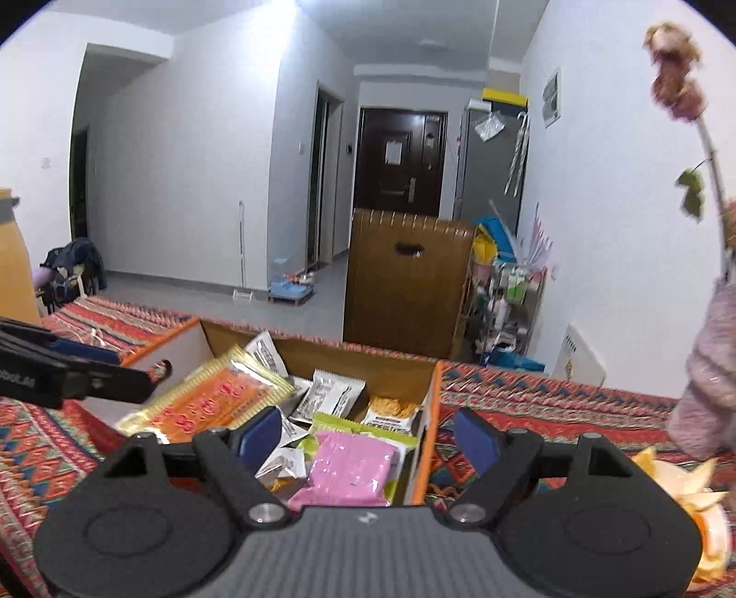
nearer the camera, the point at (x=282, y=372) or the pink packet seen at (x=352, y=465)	the pink packet seen at (x=352, y=465)
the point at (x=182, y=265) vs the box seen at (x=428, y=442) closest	the box seen at (x=428, y=442)
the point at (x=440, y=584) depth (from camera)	3.9 centimeters
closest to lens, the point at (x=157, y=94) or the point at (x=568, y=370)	the point at (x=568, y=370)
